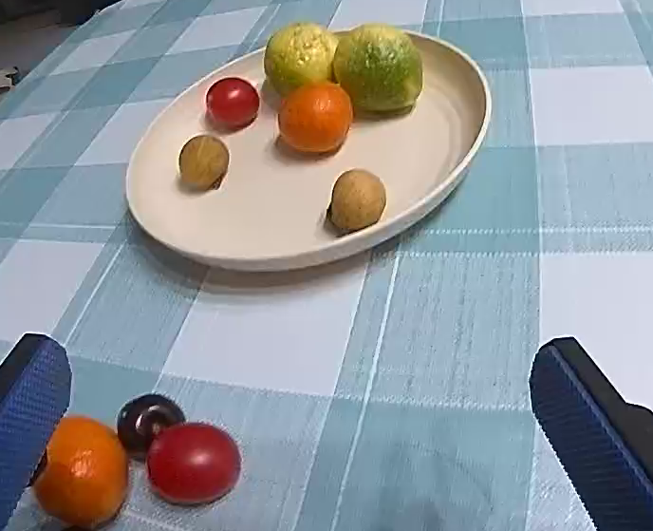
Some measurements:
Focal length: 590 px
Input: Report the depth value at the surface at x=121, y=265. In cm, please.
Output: 32.4 cm
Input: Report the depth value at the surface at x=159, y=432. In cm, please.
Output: 20.8 cm
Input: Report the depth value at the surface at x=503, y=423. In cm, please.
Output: 20.9 cm
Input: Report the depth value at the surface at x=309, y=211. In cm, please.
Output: 30.8 cm
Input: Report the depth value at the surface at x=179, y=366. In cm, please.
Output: 26.5 cm
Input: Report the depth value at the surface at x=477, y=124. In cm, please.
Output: 29.7 cm
